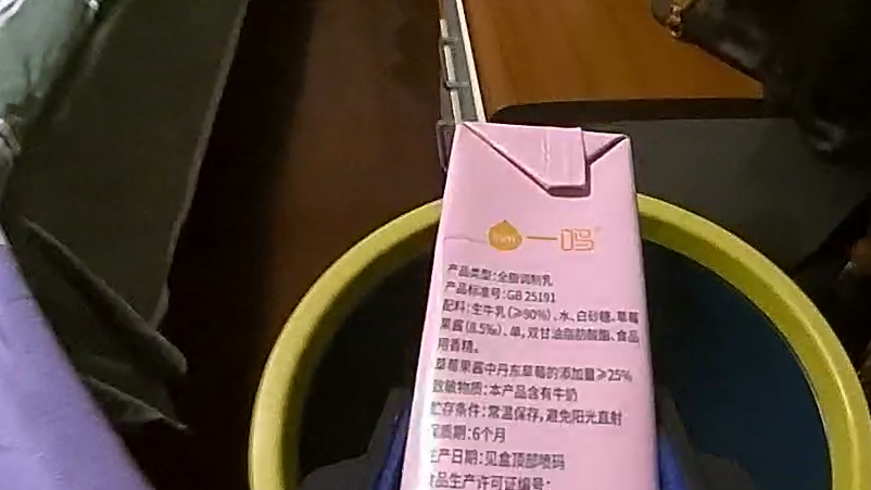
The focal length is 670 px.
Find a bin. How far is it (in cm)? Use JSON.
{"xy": [806, 342], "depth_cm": 26.2}
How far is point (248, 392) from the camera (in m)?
1.003
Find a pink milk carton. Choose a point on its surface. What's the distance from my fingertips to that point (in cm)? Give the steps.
Where the fingertips would meet: at (516, 421), depth ≈ 13.1 cm
Pink milk carton: at (530, 434), depth ≈ 9.8 cm
Forward = object depth − fingertip depth = 9.8 − 13.1 = -3.3 cm
Right of the fingertips ≈ 0.2 cm
Down from the fingertips ≈ -0.7 cm
Total distance = √(forward² + right² + down²) = √((-3.3)² + 0.2² + (-0.7)²) = 3.4 cm
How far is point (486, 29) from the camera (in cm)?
62.1
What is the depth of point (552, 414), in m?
0.101
